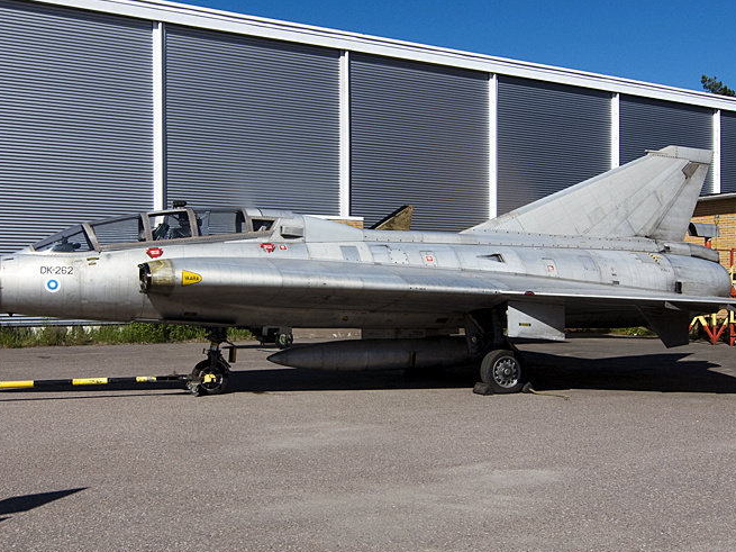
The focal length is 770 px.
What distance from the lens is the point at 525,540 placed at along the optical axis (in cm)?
440

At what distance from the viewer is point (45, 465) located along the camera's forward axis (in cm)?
611

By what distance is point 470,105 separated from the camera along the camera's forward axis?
86.9 feet

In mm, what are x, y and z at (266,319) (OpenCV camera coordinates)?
(-1344, 580, 10185)

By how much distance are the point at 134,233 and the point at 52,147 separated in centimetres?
1228

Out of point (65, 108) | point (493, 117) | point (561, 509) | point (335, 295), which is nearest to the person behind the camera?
point (561, 509)

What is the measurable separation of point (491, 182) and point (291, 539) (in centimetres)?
2336

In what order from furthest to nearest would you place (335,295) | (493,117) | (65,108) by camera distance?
1. (493,117)
2. (65,108)
3. (335,295)

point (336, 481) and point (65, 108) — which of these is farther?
point (65, 108)

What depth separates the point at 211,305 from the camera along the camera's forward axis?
31.3 feet

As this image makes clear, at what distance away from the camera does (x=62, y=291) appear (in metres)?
9.15

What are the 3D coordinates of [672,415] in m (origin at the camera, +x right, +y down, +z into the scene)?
(3.48, 1.59, 8.92)

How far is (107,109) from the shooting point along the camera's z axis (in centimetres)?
2123

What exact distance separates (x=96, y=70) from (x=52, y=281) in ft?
45.4

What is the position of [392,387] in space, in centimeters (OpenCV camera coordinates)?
(36, 165, 1148)

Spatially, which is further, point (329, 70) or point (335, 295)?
point (329, 70)

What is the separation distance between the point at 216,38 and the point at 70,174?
5884 mm

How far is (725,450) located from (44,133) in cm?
1887

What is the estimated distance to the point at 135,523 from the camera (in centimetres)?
464

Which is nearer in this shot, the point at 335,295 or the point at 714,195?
the point at 335,295

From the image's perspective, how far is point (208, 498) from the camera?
5.22 metres

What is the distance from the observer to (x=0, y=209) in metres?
19.9

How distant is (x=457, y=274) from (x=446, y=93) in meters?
16.5
